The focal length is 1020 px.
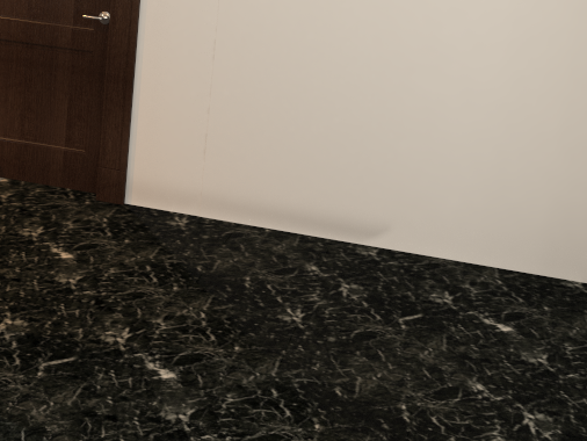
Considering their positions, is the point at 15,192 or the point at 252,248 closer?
the point at 252,248

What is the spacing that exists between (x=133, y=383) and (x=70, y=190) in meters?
2.02

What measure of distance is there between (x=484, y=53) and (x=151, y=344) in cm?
202

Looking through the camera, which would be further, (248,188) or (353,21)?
(248,188)

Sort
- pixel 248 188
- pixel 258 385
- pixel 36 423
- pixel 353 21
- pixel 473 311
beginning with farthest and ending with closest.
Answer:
pixel 248 188
pixel 353 21
pixel 473 311
pixel 258 385
pixel 36 423

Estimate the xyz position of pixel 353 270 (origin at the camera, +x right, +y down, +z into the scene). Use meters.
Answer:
(0.26, 0.22, 4.65)

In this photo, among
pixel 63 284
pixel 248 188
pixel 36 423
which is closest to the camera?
pixel 36 423

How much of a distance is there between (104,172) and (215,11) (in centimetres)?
100

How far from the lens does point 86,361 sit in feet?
11.6

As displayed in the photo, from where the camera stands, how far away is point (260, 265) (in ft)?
15.0

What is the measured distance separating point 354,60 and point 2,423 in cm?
241

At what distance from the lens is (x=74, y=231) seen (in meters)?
4.68

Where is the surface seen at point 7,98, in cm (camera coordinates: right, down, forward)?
(-148, -62, 519)

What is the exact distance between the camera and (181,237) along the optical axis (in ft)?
15.7

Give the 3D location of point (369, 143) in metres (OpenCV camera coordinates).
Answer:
(0.35, -0.36, 4.84)

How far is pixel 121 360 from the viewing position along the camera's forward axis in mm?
3568

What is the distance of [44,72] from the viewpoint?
511cm

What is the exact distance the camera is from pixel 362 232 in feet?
16.3

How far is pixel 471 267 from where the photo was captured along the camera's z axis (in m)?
4.87

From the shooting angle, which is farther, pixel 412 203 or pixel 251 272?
pixel 412 203

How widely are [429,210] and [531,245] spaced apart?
473 millimetres

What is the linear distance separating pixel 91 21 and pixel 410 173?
5.67 feet

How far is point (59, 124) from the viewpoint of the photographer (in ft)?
17.0
